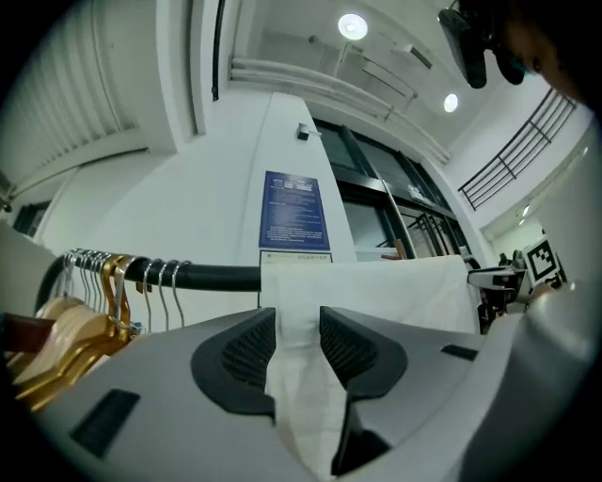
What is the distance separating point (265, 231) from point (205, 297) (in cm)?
32.9

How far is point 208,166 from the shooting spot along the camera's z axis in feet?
2.220

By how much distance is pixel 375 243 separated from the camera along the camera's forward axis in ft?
4.537

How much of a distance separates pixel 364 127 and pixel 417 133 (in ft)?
5.988

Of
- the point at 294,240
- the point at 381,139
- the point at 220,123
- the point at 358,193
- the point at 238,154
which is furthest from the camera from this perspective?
the point at 381,139

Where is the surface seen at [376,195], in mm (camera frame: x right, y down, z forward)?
(921, -515, 1555)

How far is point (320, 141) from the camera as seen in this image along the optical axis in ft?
3.662

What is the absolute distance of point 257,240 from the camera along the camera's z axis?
54.5 centimetres

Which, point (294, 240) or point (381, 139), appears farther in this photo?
point (381, 139)

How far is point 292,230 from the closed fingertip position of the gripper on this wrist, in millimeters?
505

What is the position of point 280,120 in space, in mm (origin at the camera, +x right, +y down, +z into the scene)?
(-187, -1154, 1167)

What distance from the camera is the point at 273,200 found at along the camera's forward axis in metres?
0.655

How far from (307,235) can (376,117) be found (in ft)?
12.802

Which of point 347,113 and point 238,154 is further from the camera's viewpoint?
point 347,113

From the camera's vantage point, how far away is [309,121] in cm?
133.4

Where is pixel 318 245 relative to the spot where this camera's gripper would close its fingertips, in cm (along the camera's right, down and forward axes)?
(7.2, -2.4, 49.7)

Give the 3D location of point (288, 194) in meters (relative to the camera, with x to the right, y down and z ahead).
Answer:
(-0.058, -0.221, 0.698)

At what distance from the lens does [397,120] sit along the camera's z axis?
2.535m

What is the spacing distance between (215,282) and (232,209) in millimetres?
543

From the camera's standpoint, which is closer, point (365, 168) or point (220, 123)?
point (220, 123)

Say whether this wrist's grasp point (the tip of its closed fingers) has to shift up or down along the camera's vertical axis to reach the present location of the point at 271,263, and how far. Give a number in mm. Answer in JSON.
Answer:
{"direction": "down", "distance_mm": 39}

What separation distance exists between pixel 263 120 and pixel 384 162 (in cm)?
285.8

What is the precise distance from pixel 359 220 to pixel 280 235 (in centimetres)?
115.7

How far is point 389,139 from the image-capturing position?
2828 mm

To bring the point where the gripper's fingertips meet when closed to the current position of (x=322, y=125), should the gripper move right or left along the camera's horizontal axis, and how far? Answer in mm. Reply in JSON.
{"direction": "right", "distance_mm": 451}

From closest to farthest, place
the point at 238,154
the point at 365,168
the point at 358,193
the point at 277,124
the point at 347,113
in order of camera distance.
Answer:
1. the point at 238,154
2. the point at 277,124
3. the point at 358,193
4. the point at 365,168
5. the point at 347,113

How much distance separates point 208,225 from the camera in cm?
52.3
